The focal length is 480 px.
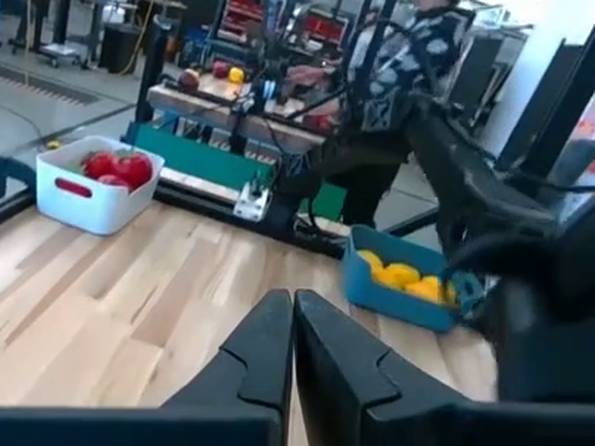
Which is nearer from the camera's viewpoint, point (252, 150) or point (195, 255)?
point (195, 255)

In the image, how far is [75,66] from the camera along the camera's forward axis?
17.794 ft

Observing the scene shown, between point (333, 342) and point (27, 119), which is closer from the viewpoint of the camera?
point (333, 342)

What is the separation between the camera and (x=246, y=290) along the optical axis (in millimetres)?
659

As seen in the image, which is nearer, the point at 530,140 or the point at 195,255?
the point at 195,255

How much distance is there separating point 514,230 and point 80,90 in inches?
210.90

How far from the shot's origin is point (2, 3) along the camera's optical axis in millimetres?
4538

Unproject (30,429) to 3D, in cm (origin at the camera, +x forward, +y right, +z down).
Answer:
(3.3, -1.9, 1.5)

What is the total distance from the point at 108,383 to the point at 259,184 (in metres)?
0.621

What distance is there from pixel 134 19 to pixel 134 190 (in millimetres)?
4693

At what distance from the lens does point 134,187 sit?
74.2 cm

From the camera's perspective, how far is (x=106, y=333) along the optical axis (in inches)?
19.15

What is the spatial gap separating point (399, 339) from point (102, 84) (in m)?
5.287

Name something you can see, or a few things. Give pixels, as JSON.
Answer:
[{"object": "person", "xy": [396, 64]}]

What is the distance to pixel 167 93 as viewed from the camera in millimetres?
1820

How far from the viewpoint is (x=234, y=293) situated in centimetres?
64.6

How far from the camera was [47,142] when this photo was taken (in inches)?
132.68

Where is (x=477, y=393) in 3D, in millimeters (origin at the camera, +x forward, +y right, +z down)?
(616, 225, 215)
